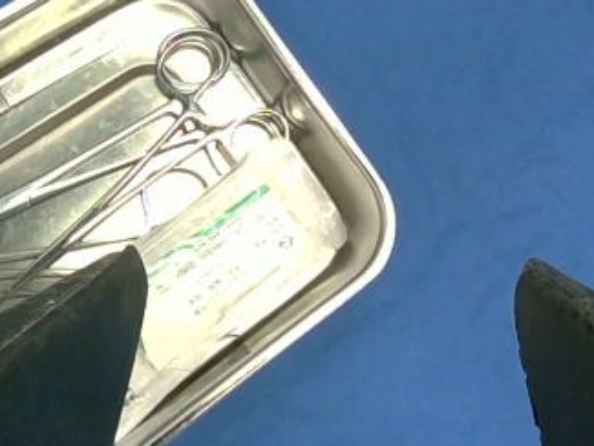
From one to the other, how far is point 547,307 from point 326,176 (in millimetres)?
184

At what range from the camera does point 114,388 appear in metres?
0.14

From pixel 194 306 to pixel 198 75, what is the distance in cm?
9.8

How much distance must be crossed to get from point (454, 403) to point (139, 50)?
0.20m

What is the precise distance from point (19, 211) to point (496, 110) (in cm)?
21.6

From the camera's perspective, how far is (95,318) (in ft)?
0.41

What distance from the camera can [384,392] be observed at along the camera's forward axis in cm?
31.2

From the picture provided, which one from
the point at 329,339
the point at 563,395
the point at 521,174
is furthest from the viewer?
the point at 521,174

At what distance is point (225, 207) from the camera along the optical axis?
11.73 inches

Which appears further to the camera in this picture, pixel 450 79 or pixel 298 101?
pixel 450 79

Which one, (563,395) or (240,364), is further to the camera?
(240,364)

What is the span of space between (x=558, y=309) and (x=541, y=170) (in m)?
0.23

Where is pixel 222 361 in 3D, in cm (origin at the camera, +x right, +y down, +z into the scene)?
(-3.0, 5.5, 29.5)

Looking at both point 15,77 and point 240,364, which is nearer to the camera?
point 240,364

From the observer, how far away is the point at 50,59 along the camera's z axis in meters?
0.29

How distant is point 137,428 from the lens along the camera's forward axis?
11.05 inches

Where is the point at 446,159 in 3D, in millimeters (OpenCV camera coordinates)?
(70, -29, 328)

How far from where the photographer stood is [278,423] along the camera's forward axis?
0.989 feet

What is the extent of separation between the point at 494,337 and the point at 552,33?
15.3 centimetres

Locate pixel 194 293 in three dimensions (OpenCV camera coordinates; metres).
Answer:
(-0.040, 0.028, 0.290)

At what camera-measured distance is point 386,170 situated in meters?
0.32

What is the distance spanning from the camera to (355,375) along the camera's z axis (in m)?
0.31

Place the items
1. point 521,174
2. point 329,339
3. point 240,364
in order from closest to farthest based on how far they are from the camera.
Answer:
point 240,364 < point 329,339 < point 521,174
